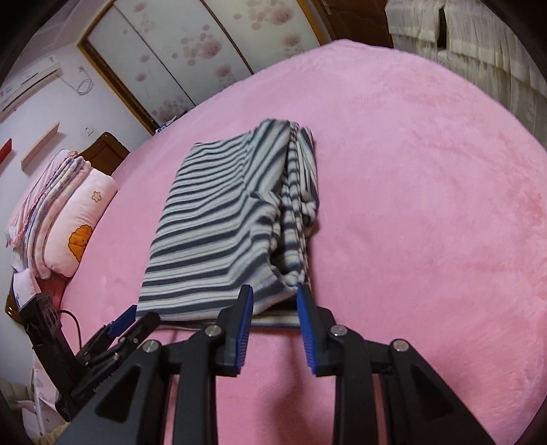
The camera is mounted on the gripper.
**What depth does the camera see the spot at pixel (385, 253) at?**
145 mm

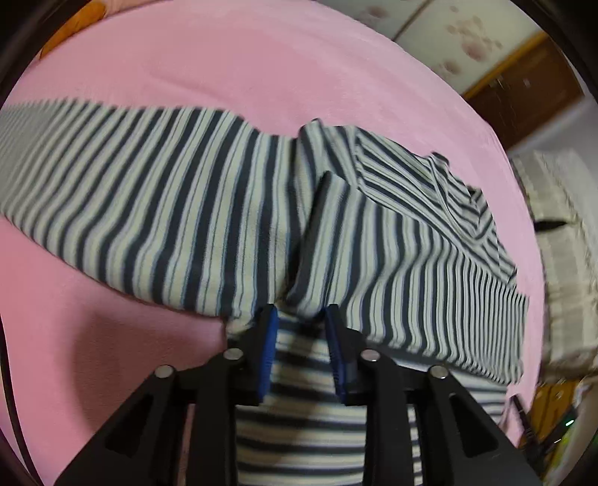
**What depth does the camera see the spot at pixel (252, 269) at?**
124 mm

